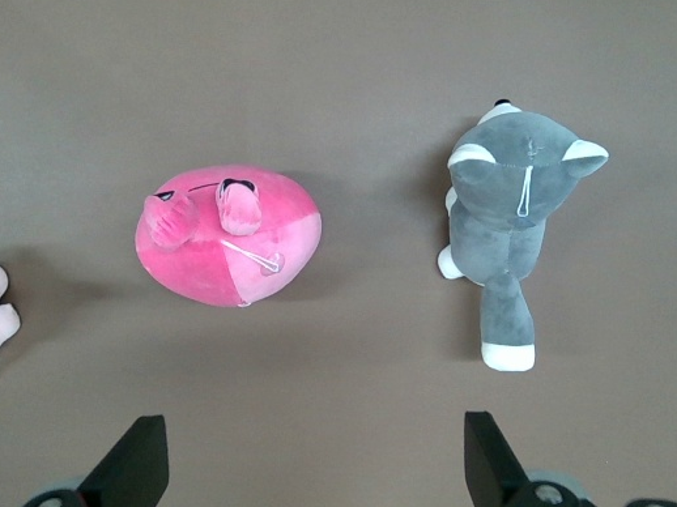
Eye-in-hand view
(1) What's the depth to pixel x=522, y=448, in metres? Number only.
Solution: 0.629
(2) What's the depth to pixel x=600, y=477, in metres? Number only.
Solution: 0.629
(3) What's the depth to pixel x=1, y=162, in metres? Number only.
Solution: 0.616
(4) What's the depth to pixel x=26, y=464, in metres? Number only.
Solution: 0.657
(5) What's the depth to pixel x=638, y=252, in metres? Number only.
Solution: 0.598
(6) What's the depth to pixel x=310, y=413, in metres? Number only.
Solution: 0.636
